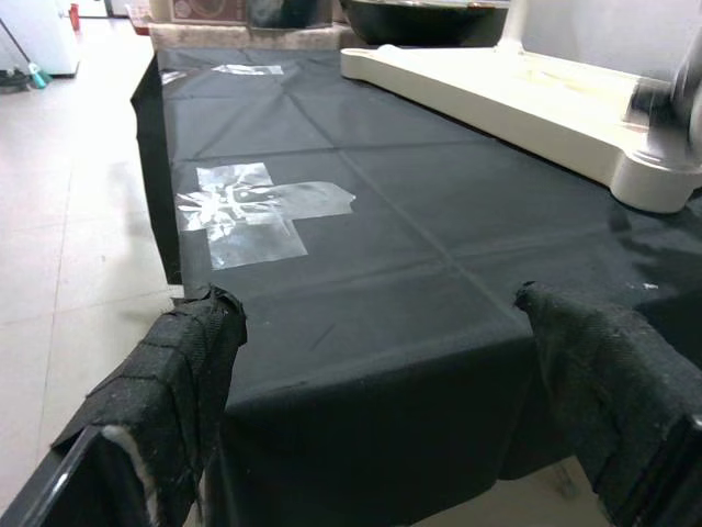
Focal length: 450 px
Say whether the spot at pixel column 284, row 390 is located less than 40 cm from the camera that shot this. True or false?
True.

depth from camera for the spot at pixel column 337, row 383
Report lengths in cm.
18.8

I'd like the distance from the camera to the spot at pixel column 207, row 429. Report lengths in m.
0.081

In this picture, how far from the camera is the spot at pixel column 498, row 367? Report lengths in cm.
21.1

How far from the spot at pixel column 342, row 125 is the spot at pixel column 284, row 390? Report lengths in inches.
14.3

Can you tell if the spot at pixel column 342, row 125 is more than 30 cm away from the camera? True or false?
True.

